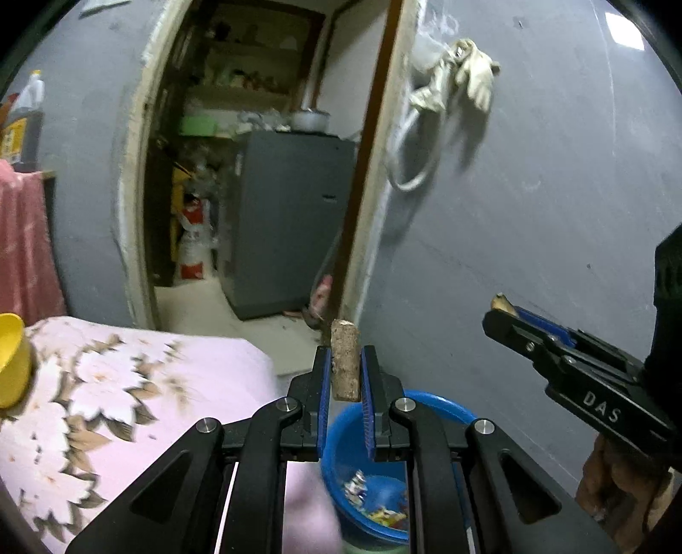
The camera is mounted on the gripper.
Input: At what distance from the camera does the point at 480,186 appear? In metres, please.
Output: 0.596 metres
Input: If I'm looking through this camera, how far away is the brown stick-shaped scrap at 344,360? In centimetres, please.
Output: 12.1 centimetres
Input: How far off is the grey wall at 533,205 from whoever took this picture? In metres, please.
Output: 0.475 metres
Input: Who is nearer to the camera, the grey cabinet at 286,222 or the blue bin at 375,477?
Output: The blue bin
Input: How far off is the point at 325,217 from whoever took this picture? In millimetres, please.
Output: 1145 millimetres
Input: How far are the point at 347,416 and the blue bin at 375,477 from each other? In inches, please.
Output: 10.7 inches
